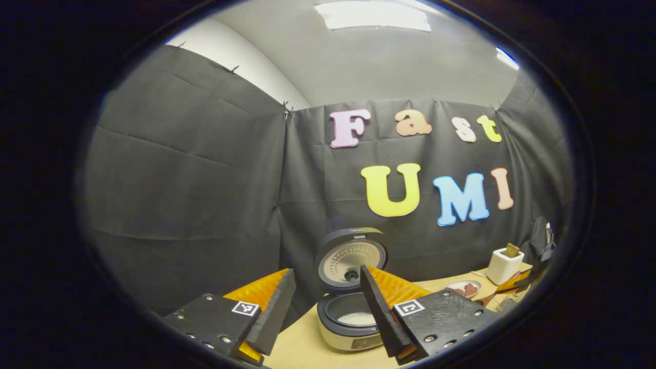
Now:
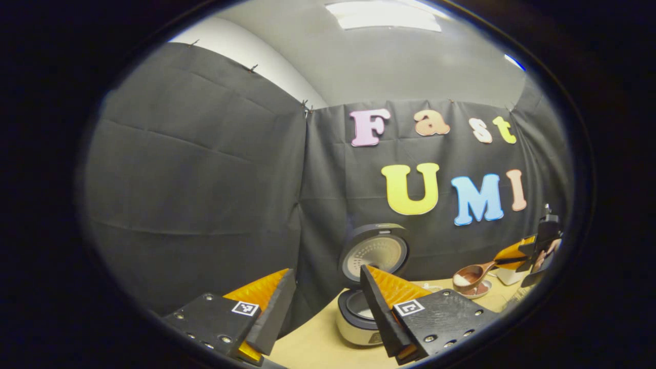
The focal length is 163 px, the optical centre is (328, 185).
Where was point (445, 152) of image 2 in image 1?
[427, 152]
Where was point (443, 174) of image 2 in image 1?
[424, 174]
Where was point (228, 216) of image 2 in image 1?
[207, 221]
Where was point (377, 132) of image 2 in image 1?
[357, 133]
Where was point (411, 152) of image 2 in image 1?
[392, 153]
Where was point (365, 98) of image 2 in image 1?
[347, 98]
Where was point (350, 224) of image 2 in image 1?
[330, 227]
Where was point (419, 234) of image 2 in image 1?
[401, 236]
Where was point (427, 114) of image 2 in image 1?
[408, 114]
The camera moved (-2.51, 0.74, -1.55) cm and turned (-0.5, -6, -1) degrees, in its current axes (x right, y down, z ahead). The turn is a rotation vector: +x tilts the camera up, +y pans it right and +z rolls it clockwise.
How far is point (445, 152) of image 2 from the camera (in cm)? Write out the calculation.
In image 1: (427, 152)
Lens distortion: too large to triangulate
Depth by eye ≈ 74.9 cm
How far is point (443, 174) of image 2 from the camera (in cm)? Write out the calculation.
In image 1: (424, 174)
Lens distortion: too large to triangulate
Depth by eye ≈ 73.0 cm
